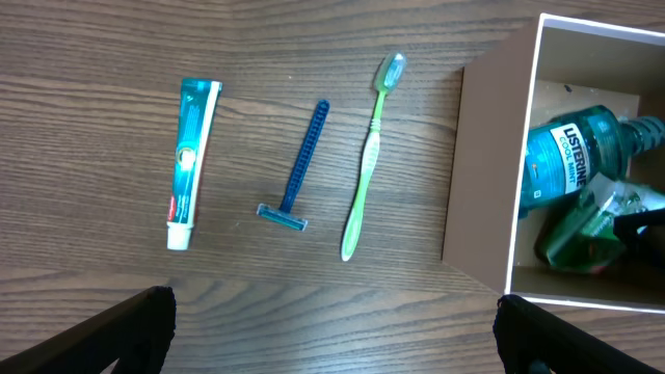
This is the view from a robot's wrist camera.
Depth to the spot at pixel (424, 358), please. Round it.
Estimated at 32 cm.
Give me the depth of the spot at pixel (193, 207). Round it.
Roughly 28 cm from the viewpoint.
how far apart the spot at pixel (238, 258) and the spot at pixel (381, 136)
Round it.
Around 17 cm.
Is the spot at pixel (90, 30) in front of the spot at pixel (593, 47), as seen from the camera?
no
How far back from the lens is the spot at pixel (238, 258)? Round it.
It's 30 cm away.
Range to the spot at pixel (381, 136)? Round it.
That's 31 cm.
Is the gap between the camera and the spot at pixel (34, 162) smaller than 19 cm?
no
